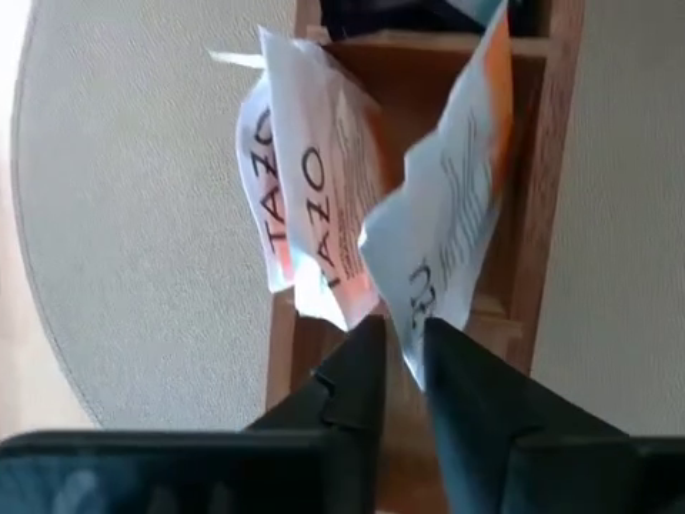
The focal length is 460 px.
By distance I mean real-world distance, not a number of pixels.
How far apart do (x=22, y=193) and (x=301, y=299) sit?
0.185 m

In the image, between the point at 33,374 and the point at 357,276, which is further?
the point at 33,374

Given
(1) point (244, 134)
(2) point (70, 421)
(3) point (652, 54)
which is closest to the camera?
(1) point (244, 134)

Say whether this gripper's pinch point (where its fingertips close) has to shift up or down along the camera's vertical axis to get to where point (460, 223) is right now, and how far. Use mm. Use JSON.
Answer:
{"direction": "up", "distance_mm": 28}

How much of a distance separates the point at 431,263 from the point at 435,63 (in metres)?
0.070

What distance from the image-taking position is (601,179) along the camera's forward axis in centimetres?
16.3

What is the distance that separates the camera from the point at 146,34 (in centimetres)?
20.0

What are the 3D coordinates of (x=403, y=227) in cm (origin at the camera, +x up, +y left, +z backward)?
(0.6, -1.2, -8.8)

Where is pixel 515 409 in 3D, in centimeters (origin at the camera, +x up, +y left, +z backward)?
(-2.1, -2.4, -6.3)

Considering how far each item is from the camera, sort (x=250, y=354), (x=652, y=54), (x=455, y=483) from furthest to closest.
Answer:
(x=250, y=354) > (x=652, y=54) > (x=455, y=483)

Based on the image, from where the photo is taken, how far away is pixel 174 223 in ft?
0.671

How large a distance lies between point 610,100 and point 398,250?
12.4cm

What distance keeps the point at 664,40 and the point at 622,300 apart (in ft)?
0.305

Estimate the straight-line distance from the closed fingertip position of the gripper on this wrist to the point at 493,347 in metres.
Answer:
0.035

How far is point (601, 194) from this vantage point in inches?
6.43

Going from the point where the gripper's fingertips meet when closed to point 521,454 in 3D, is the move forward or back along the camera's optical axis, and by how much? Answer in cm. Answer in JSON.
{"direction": "back", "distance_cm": 5.3}

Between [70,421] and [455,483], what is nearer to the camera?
[455,483]

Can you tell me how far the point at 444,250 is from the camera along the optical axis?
0.332ft

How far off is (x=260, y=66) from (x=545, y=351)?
6.25 inches

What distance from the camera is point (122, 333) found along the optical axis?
0.216 m

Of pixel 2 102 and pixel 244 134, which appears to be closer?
pixel 244 134

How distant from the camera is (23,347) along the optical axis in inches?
9.09

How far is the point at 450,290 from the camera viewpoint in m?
0.107

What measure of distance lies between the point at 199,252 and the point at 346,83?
109 mm

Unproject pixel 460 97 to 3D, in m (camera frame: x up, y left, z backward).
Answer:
(0.033, -0.024, -0.095)

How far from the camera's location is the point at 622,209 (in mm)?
162

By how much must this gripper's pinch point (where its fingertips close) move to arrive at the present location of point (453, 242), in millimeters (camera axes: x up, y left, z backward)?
(23, -8, 5)
